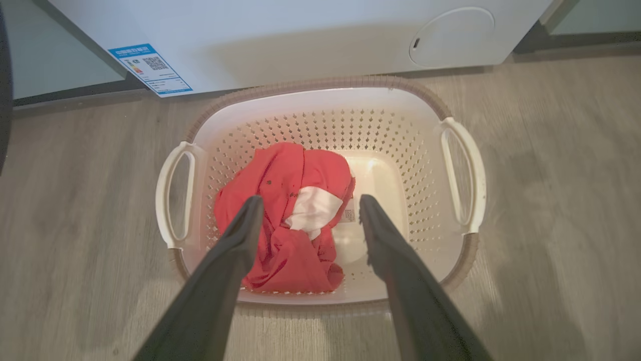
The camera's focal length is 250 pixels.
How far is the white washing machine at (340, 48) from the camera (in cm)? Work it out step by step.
True span ≈ 59.1 cm
Opposite edges: (103, 48), (513, 48)
Span in the image = 513 - 103 = 410 px
Depth = focal length * true span / span in the image = 250 * 59.1 / 410 = 36.0 cm
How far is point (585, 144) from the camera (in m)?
0.37
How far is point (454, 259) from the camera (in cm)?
21.6
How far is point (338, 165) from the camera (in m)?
0.30
